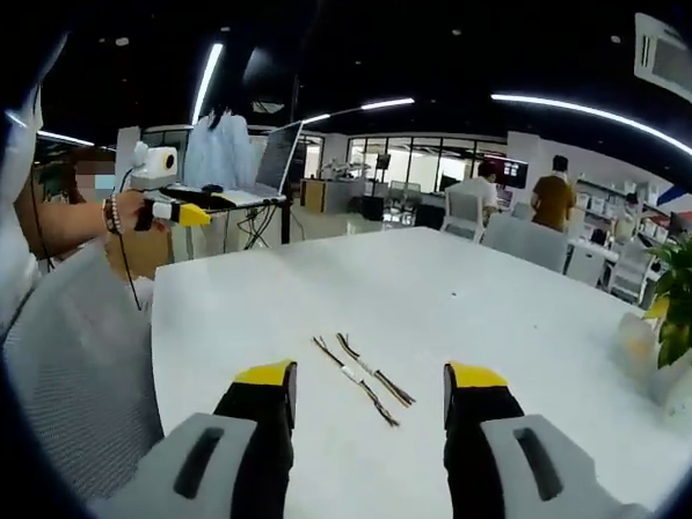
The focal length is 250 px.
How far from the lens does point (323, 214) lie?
5.09m

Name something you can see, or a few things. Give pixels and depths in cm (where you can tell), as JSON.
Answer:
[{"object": "grey mesh chair", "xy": [72, 359]}, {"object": "white table", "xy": [530, 326], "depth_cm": 39.0}, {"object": "stand", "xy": [285, 223], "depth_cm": 91.9}]

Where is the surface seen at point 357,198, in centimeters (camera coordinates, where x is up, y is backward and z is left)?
(137.6, -542.5, -25.3)

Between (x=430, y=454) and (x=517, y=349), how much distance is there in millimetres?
264

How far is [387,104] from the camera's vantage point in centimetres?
423.9

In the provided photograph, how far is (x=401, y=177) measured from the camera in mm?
5947

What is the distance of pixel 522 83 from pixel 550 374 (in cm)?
406.8

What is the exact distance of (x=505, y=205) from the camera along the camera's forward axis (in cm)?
269.6

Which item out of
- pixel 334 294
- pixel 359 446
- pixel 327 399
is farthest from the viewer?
pixel 334 294

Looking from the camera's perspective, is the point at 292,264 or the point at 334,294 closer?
the point at 334,294

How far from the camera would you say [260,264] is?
1.983 ft

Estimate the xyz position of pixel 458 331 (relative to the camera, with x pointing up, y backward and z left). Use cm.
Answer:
(-12.8, -38.5, -19.6)

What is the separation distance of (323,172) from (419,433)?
18.777 feet

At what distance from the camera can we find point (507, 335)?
367 millimetres

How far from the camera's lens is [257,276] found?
0.54 m

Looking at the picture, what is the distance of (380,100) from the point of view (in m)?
4.30

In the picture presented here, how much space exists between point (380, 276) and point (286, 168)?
419mm

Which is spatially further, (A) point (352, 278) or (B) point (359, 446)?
(A) point (352, 278)
